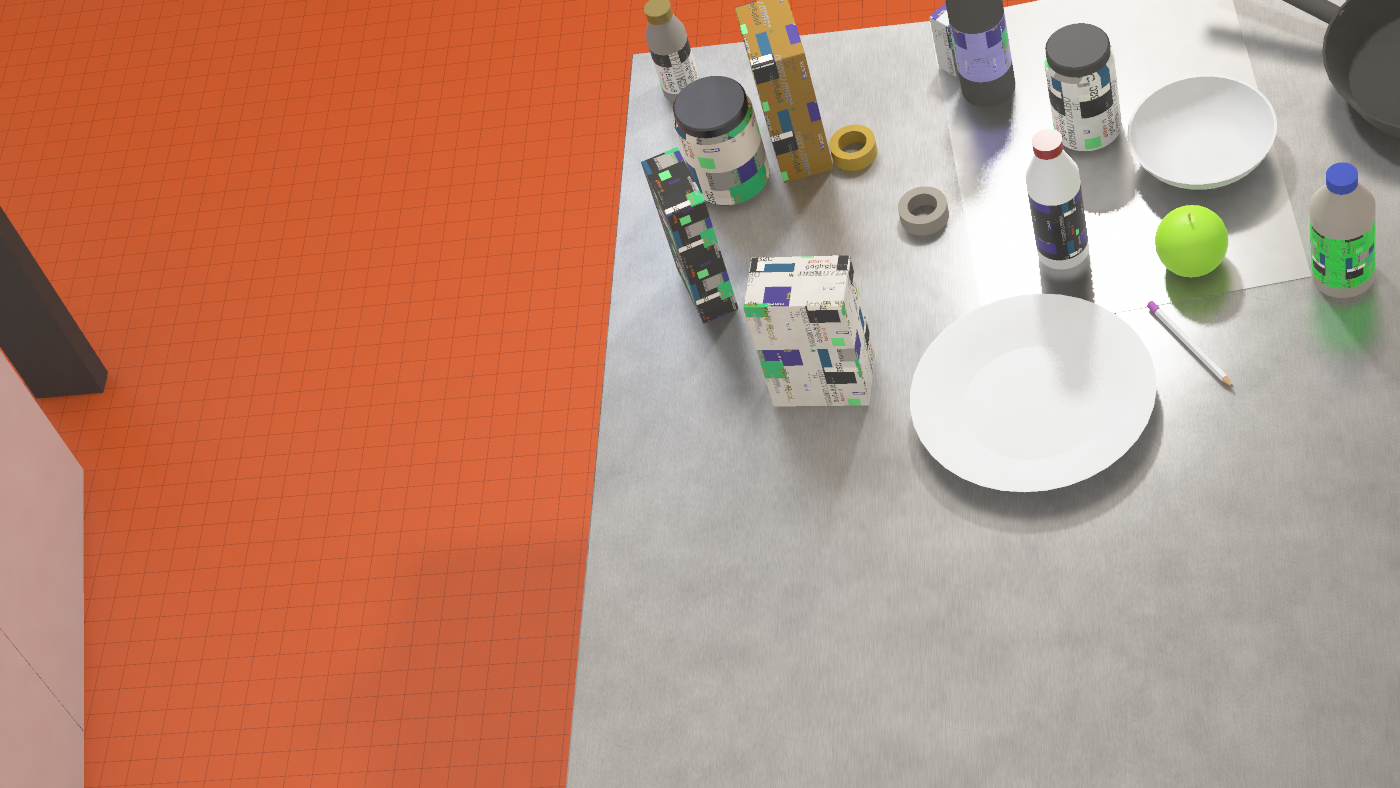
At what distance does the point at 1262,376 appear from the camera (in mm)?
2520

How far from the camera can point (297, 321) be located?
12.523 ft

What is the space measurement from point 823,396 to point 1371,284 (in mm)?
560

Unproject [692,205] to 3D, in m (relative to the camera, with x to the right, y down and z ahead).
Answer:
(-0.008, -0.190, 2.572)

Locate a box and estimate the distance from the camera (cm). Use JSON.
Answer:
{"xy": [784, 88], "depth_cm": 269.1}

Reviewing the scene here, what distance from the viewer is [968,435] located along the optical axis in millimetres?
2544

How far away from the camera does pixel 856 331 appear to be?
2.536 m

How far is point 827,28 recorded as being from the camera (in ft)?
12.966

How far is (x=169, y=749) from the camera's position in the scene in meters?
3.404

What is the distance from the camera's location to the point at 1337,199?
246.3 centimetres

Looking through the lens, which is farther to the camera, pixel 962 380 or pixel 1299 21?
pixel 1299 21

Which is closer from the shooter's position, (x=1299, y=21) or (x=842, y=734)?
(x=842, y=734)

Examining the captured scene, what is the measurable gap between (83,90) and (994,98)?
77.52 inches

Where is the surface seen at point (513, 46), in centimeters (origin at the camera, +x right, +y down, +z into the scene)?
(-29.8, -55.5, 407.4)

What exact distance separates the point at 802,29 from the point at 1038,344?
4.832 feet

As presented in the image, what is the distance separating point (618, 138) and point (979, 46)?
1.247 m

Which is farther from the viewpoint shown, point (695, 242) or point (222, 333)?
point (222, 333)

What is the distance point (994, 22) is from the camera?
271.3 cm
